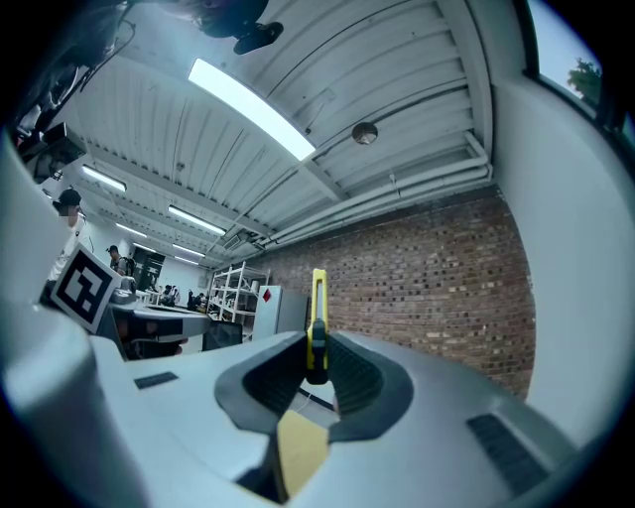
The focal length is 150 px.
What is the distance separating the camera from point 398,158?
137.8cm

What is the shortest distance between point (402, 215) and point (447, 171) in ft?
2.37

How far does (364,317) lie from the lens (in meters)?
1.58

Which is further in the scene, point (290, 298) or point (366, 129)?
point (290, 298)

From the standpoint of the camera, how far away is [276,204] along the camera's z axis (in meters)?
2.40

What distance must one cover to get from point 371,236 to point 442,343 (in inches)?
55.19

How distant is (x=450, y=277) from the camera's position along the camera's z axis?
1.14m

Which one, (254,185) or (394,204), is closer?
(394,204)

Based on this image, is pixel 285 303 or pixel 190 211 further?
pixel 190 211

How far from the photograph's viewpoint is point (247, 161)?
1.56 m

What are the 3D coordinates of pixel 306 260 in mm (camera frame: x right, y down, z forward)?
(-242, 63, 2513)

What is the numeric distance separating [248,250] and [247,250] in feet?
0.13

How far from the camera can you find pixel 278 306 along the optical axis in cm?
172.0

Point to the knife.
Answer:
(316, 309)

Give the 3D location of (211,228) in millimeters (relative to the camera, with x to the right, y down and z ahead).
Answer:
(-2070, -536, 2470)

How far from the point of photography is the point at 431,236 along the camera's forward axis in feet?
4.49

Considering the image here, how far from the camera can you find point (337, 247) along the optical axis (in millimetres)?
2155

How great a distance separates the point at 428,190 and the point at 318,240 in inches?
66.76
